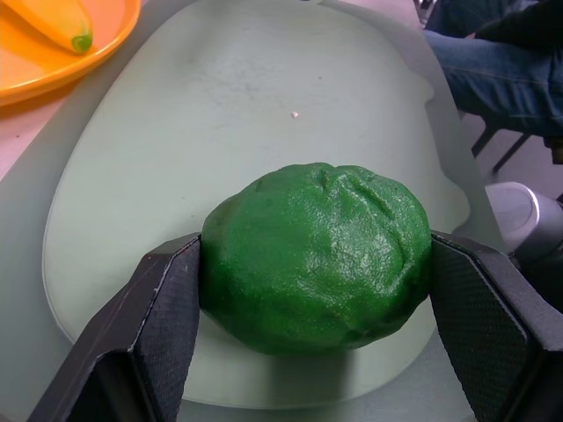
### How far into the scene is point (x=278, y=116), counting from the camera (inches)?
7.3 inches

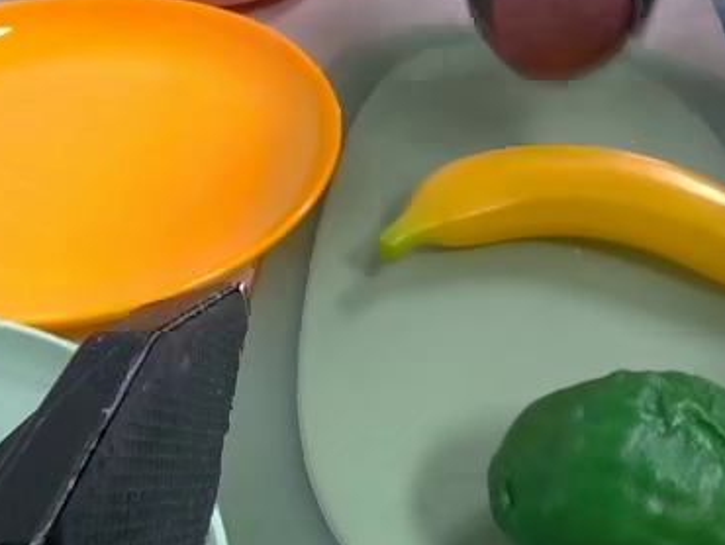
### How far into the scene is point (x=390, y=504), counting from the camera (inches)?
8.3 inches

